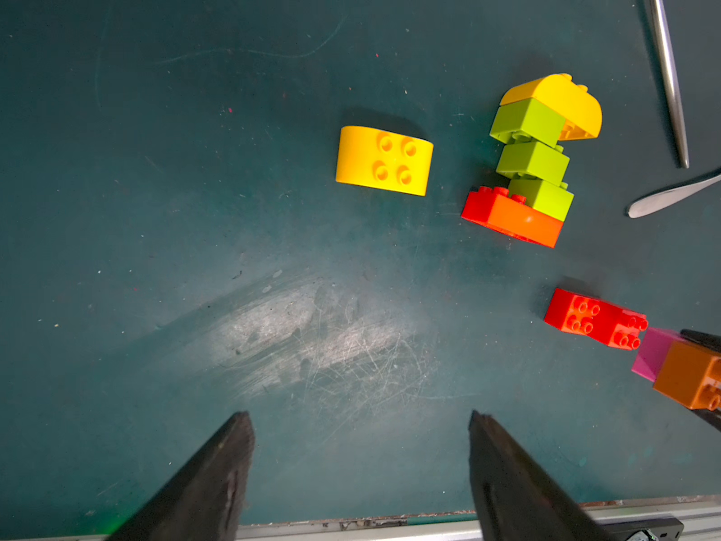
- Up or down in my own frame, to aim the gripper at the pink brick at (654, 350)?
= down
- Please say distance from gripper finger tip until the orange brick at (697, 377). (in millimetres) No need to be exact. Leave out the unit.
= 220
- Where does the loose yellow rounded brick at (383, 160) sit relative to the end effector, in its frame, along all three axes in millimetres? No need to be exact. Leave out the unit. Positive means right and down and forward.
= 12, -56, 128
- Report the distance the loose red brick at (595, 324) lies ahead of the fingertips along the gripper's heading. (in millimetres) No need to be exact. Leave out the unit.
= 153
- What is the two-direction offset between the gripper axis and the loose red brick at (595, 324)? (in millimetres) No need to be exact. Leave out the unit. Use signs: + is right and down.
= 206, 80
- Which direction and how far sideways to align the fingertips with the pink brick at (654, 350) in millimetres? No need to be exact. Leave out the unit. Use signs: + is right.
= 202
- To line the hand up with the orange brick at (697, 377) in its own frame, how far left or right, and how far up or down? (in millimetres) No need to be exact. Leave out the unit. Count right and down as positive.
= 201, 53
